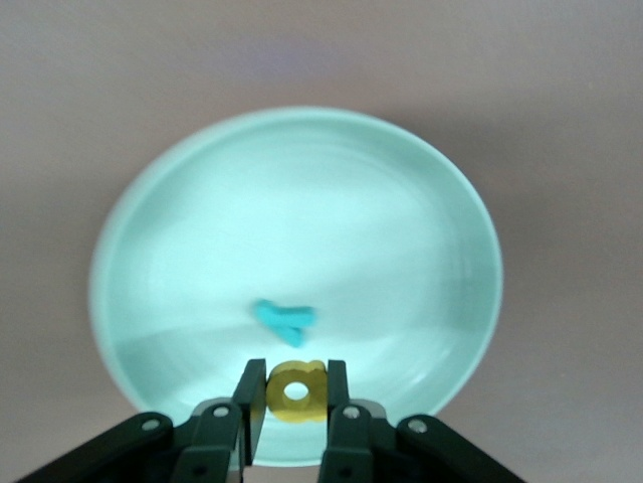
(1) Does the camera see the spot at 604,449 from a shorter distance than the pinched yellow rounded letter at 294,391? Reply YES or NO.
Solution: NO
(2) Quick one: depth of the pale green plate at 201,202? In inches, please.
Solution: 7.2 in
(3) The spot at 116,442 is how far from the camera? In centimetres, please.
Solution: 10.3 cm
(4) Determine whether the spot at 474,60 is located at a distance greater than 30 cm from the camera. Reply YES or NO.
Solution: NO
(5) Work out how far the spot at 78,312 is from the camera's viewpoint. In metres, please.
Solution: 0.205 m
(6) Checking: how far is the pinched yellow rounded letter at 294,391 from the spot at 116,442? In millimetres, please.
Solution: 71 mm
